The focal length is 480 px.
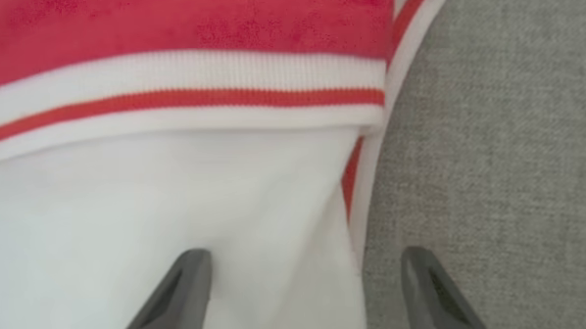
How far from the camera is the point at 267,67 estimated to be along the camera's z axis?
0.102 m

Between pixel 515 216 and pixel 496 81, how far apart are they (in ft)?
0.103

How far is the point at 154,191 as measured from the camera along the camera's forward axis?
10.5 cm

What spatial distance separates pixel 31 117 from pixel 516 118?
0.352 ft

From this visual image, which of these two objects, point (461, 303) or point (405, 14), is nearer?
point (461, 303)

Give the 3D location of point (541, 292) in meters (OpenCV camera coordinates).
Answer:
(0.056, 0.029, 0.104)

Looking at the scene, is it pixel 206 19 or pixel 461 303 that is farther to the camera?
pixel 206 19

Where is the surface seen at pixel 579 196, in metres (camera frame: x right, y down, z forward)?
(0.064, 0.007, 0.104)

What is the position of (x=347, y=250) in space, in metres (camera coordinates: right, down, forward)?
(0.012, 0.018, 0.101)

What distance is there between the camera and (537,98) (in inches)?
4.27

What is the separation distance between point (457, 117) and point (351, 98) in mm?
28

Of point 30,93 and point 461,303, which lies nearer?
point 461,303

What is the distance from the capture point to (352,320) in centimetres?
9.9

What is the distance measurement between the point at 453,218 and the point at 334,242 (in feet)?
0.096

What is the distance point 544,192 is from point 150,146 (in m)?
0.088

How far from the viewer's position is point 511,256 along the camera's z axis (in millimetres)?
106

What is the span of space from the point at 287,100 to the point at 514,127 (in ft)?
0.171

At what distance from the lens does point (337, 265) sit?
100mm

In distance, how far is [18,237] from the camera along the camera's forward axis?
0.355ft

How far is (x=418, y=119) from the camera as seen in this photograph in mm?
112

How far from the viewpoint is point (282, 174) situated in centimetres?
10.2
